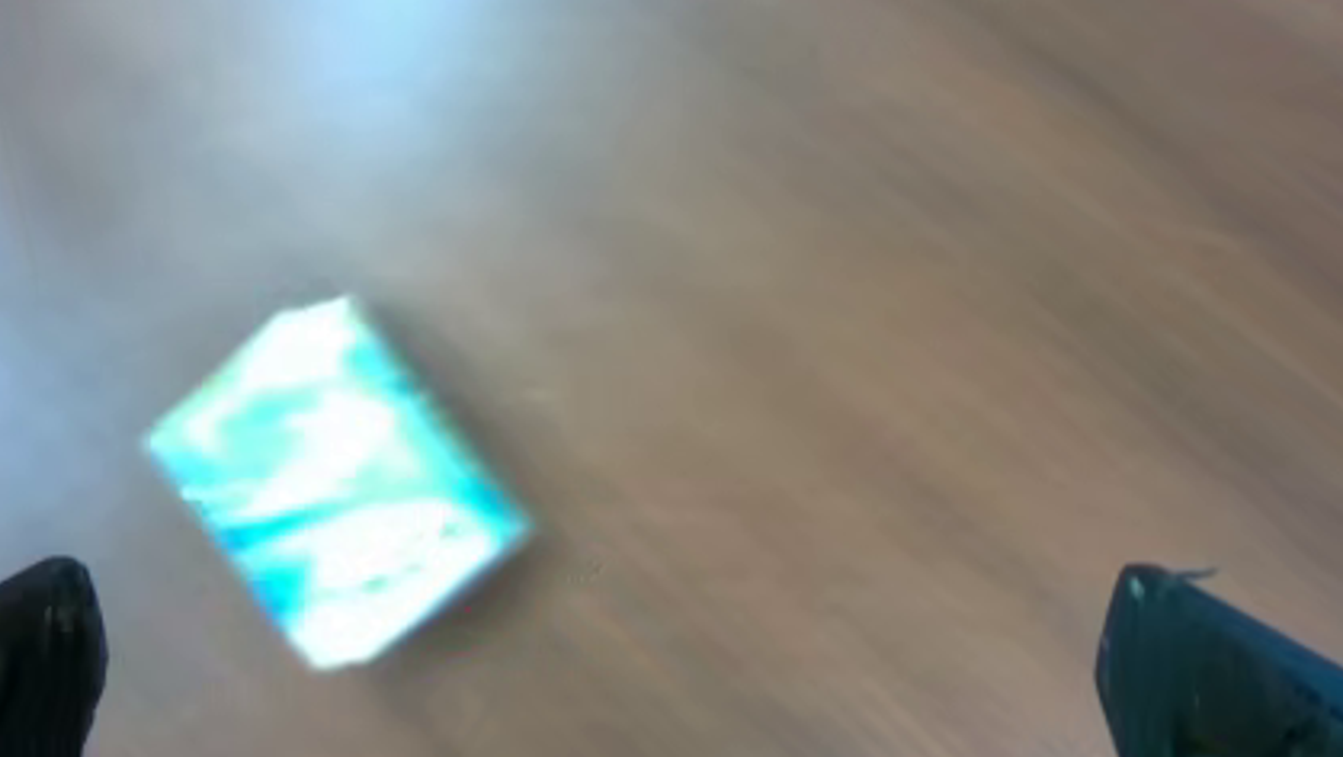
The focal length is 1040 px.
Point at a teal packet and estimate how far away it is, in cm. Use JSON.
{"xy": [360, 518], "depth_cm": 25.1}
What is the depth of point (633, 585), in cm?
26.1
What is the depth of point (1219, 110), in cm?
25.8
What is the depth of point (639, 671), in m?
0.257
